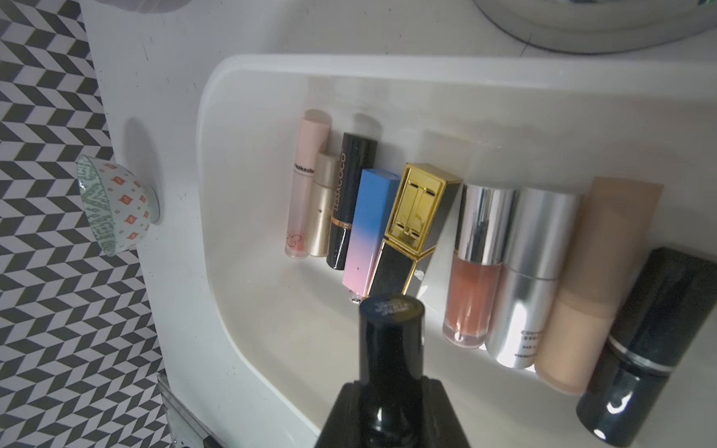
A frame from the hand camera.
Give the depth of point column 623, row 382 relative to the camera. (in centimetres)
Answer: about 9.7 centimetres
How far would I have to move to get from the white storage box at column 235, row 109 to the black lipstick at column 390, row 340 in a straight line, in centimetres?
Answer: about 14.6 centimetres
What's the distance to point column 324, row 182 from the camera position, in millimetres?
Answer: about 177 millimetres
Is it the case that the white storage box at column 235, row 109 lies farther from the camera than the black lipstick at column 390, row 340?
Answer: yes
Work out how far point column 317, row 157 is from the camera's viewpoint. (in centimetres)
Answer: about 17.6 centimetres
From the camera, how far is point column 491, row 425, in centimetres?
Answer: about 14.3 centimetres
